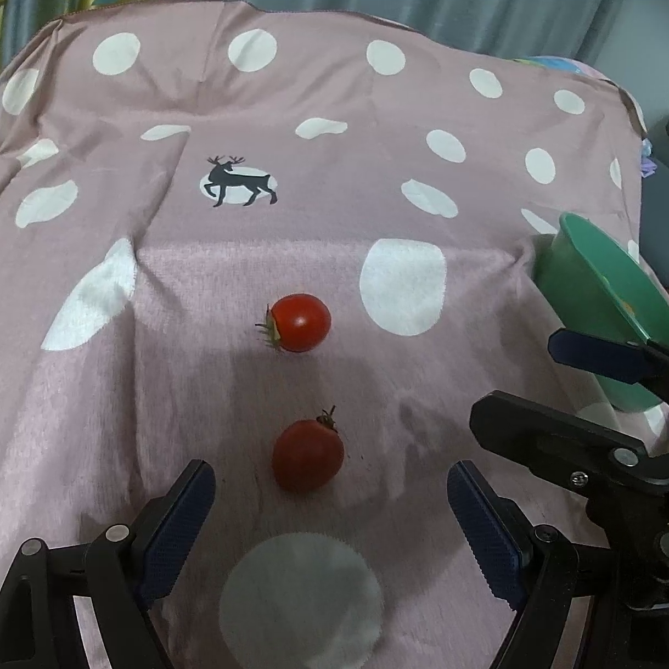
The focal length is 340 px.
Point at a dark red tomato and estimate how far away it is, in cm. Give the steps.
Pixel: (308, 451)
Opposite edges: (272, 469), (341, 441)
Apparent size = sqrt((341 - 272)^2 + (469 - 441)^2) = 74 px
Real size: about 3.0 cm
Depth = focal length * real size / apparent size = 340 * 3.0 / 74 = 13.8 cm
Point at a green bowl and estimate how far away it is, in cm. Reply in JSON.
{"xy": [591, 282], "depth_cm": 17.9}
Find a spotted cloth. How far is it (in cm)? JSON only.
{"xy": [79, 347], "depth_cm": 11.7}
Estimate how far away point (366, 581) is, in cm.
12.1
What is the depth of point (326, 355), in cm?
18.0
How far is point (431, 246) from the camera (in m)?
0.210
